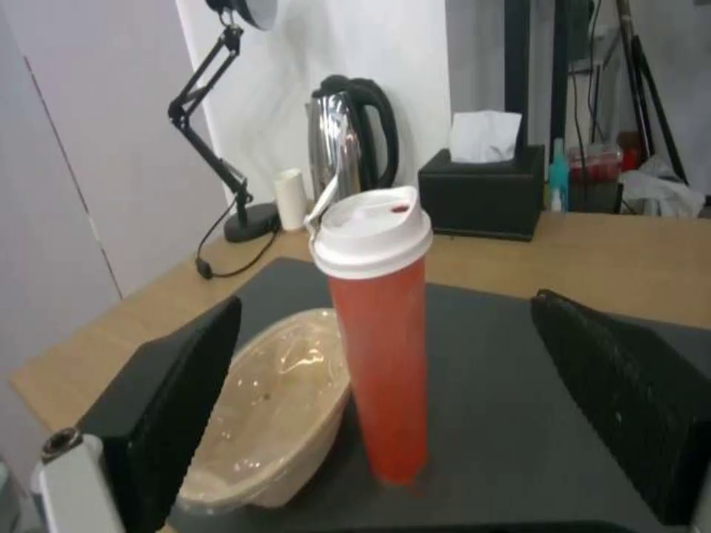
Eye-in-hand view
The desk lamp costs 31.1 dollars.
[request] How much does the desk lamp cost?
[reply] The desk lamp costs 31.1 dollars.
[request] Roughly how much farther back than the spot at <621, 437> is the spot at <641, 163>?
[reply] roughly 231.1 cm
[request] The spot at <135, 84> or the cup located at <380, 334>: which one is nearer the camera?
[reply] the cup located at <380, 334>
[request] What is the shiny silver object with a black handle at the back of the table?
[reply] It is an electric kettle.
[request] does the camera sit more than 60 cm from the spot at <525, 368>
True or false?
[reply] false
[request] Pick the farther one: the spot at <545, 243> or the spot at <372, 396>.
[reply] the spot at <545, 243>
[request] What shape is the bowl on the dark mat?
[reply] Oval, like a boat
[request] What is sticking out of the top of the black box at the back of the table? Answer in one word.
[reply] Tissue
